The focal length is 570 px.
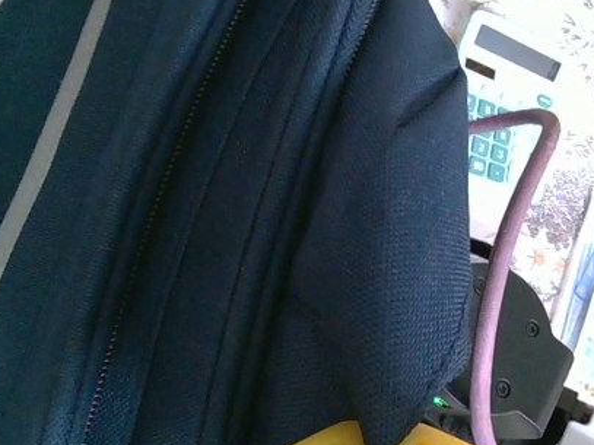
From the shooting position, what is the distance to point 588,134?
560 millimetres

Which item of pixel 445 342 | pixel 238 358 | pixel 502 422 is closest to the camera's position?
pixel 445 342

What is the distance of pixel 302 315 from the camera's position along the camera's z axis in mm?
103

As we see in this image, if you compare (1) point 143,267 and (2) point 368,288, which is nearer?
(2) point 368,288

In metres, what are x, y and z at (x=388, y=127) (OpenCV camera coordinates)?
(0.016, -0.016, 0.097)

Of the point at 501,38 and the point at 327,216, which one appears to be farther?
the point at 501,38

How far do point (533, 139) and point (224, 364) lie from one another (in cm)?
48.0

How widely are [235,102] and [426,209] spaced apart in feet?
0.144

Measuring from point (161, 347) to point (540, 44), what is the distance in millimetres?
499

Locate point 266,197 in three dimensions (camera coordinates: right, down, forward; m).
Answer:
(-0.005, -0.004, 0.106)

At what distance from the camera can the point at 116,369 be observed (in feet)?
0.339

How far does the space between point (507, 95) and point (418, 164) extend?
1.450 feet

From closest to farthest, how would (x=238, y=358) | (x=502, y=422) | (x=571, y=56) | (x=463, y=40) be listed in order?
(x=238, y=358) < (x=502, y=422) < (x=463, y=40) < (x=571, y=56)

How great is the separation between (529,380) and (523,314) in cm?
2.5

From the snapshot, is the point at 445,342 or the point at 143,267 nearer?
the point at 445,342

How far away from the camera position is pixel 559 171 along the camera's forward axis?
0.535 meters

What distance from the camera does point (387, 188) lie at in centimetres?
9.2

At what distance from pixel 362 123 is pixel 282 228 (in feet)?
0.079

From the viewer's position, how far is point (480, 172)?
47.6 centimetres

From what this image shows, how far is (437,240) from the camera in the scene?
8.7 centimetres

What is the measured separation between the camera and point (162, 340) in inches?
4.19

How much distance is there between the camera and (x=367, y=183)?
0.096 m

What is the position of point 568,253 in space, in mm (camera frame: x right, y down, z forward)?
(261, 29, 520)
